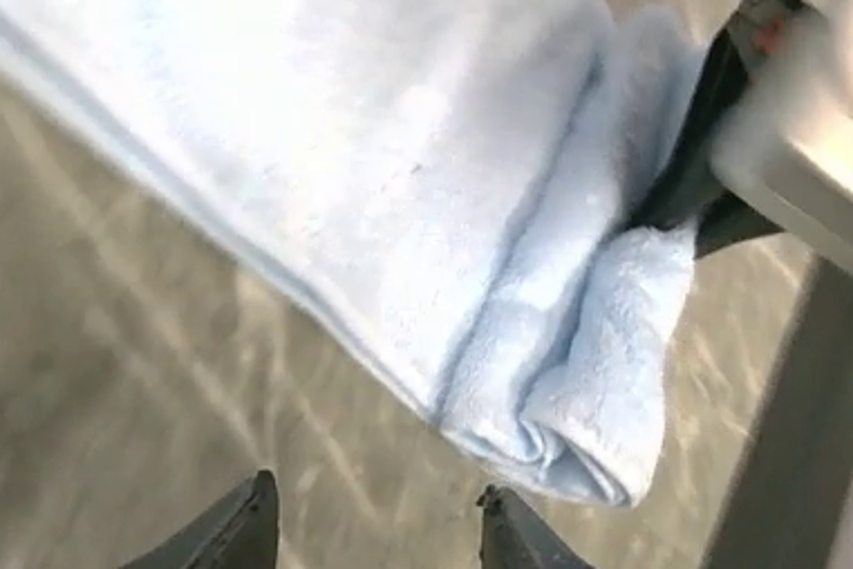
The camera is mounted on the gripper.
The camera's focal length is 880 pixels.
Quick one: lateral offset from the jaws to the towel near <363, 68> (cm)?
left by 1.0

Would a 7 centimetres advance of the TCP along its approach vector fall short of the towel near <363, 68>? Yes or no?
Yes

